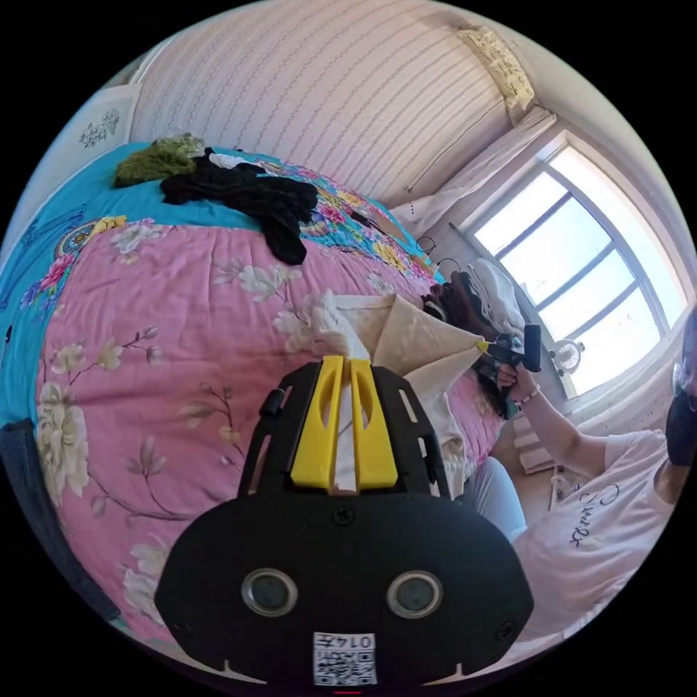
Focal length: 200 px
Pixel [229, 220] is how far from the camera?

41.6 cm.

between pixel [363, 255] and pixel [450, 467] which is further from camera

Pixel [363, 255].

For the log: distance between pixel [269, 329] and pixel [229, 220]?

37.2 cm.

